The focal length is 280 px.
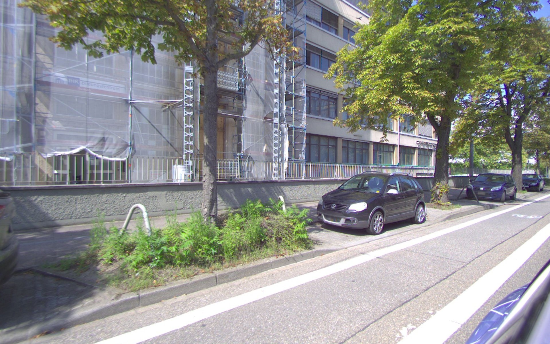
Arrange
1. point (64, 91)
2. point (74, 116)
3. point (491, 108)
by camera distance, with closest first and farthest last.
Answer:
point (64, 91) < point (74, 116) < point (491, 108)

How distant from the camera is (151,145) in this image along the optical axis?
12446 mm

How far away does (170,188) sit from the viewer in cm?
847

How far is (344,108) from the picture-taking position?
13.9 meters

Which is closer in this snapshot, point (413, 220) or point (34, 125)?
point (413, 220)

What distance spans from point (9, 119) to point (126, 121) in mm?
4041

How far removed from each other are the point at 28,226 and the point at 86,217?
3.59ft

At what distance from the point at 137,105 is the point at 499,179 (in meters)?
19.0

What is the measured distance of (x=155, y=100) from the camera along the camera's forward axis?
1231cm

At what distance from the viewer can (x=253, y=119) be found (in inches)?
669

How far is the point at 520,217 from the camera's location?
9395mm

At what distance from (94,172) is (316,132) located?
18.4m

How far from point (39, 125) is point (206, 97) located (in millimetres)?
9713

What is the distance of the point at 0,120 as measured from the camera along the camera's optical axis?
9204mm

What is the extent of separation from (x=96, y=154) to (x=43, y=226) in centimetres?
641

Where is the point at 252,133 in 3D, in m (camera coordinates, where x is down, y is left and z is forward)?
(-1.90, 1.05, 15.88)

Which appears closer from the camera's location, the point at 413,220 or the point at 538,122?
the point at 413,220

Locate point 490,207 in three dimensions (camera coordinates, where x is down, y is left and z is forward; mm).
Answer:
(1643, -9698, 12574)

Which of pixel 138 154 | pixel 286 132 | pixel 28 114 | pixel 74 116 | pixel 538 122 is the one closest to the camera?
pixel 28 114

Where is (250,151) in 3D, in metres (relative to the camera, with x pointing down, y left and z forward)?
(-0.91, 1.15, 15.90)

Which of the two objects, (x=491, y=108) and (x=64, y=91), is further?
(x=491, y=108)

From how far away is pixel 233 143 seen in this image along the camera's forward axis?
53.4ft

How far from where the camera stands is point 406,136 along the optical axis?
37.1 metres
